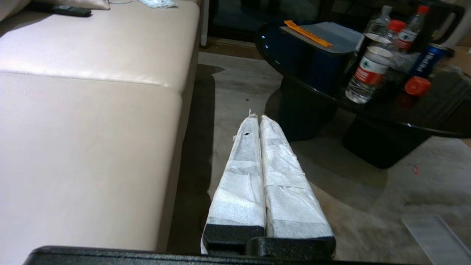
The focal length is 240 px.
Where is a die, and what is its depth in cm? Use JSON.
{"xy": [417, 85], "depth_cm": 74.5}
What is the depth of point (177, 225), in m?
0.773
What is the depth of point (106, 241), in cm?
29.1
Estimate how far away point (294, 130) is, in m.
1.141
